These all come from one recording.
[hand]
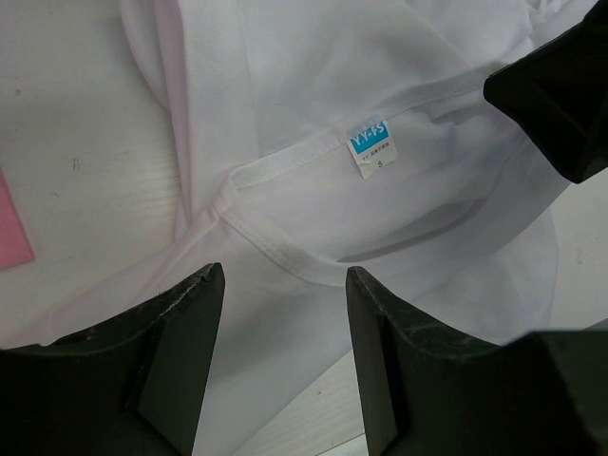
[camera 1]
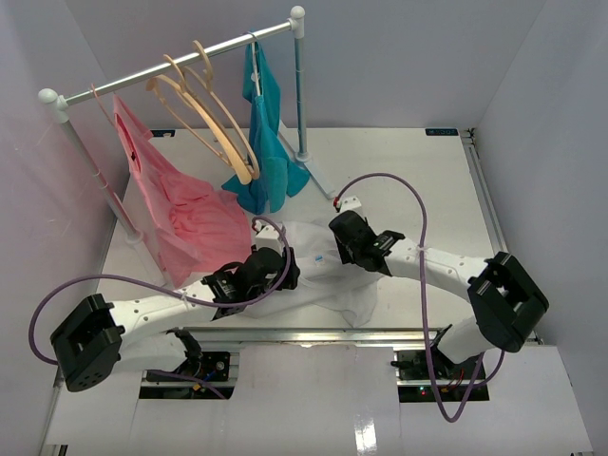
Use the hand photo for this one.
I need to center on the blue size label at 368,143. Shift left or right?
Right.
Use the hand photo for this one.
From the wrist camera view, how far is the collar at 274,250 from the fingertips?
1.1 inches.
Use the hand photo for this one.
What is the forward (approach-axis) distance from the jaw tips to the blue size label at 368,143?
3.5 inches.
